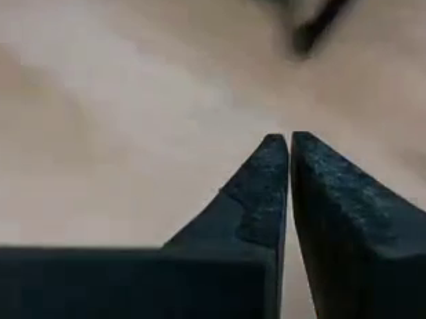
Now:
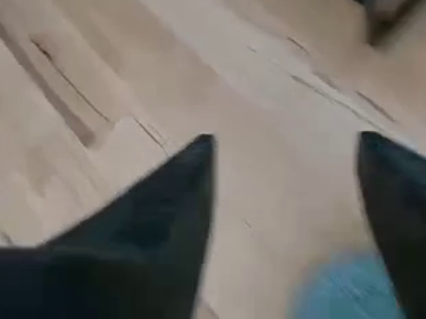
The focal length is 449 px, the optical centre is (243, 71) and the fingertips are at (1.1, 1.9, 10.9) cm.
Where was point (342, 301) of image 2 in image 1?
out of view
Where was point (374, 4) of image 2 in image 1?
[292, 3]
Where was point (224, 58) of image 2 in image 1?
[108, 96]
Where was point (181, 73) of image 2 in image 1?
[51, 124]
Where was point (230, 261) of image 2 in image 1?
out of view
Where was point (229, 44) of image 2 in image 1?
[115, 77]
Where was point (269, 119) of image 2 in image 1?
[171, 171]
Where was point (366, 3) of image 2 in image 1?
[281, 3]
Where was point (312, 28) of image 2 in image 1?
[219, 43]
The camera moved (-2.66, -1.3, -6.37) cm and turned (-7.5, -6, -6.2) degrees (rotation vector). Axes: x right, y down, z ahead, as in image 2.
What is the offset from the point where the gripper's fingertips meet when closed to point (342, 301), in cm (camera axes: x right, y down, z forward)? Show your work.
Match in image 1: out of view, so can't triangulate
Depth ≈ 20.8 cm
Right of the camera = (x − centre x) × depth / focal length = (342 − 243) × 20.8 / 449 = 4.6 cm
Down from the camera = (y − centre y) × depth / focal length = (301 − 71) × 20.8 / 449 = 10.7 cm
Offset = (right, down, depth) − fingertips = (4.6, 10.7, 20.8) − (1.1, 1.9, 10.9) = (3.5, 8.8, 9.9) cm
Between the fingers? no
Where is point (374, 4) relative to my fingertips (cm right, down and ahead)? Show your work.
Match in image 1: (292, 3)
Lens distortion: small
With the camera's turn undone = (292, 3) rotated by (7.5, 6, 6.2) degrees = (353, -52)
Shift in y = -52 − 4 = -56 px
Pixels from centre = -52 − 71 = -123 px
Depth = (focal length × move down − pixels from centre × move ahead) / shift = (449 × (-1.3) − (-123) × (-6.37)) / (-56) = (-583.7 − 783.51) / (-56) = -1367.21 / (-56) = 24.4 cm
Right of the camera = (x − centre x) × depth / focal length = (374 − 243) × 24.4 / 449 = 7.1 cm
Down from the camera = (y − centre y) × depth / focal length = (4 − 71) × 24.4 / 449 = -3.6 cm
Offset = (right, down, depth) − fingertips = (7.1, -3.6, 24.4) − (1.1, 1.9, 10.9) = (6.0, -5.5, 13.5) cm
Between the fingers? no
